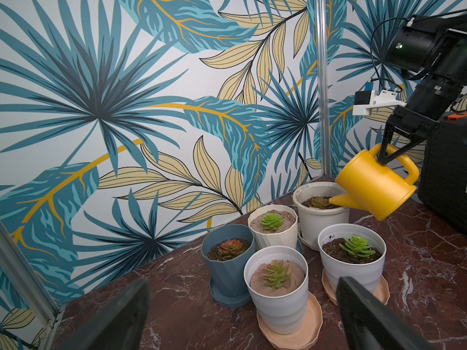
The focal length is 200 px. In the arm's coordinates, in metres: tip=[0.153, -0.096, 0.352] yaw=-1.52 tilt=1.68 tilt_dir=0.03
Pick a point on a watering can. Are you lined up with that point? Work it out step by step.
Watering can: pixel (378, 187)
Spot straight below the gripper: below the image
Offset right in the image ≈ 0.259 m
Offset up in the image ≈ 0.289 m
Image right, in the arm's axes = (cos(yaw), sin(yaw)) = (cos(-1.52), sin(-1.52)) = (0.051, -0.999)
Image up, in the arm's axes = (-sin(yaw), cos(yaw)) = (0.999, 0.051)
Move = offset right * image right + offset up * image up = 0.259 * (0.051, -0.999) + 0.289 * (0.999, 0.051) = (0.302, -0.244) m
Goal = tip + move = (0.153, -0.096) + (0.302, -0.244) = (0.455, -0.340) m
Length of the move = sqrt(0.302^2 + (-0.244)^2) = 0.388 m
Lined up (within 0.02 m)? 0.388 >= 0.02, so no
